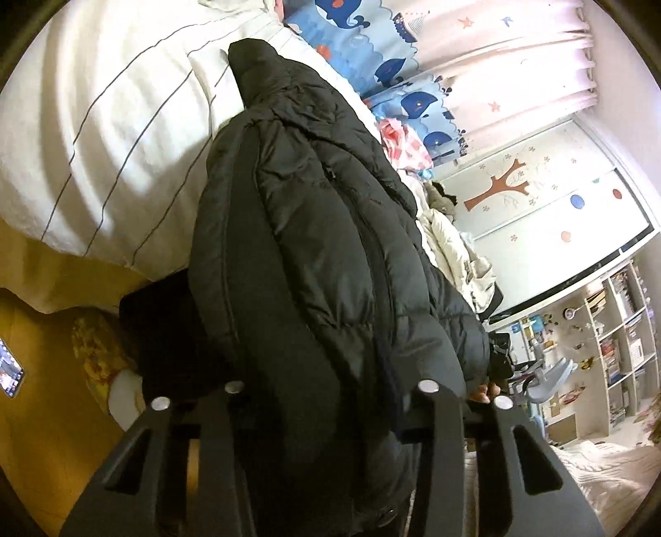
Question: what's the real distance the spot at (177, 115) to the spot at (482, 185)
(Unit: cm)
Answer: 205.9

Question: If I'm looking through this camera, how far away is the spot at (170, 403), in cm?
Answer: 6.6

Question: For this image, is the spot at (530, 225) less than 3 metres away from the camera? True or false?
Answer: True.

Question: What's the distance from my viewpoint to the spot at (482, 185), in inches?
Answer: 64.3

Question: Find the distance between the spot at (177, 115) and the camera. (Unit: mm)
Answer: 137

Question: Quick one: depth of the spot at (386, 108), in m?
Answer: 1.103

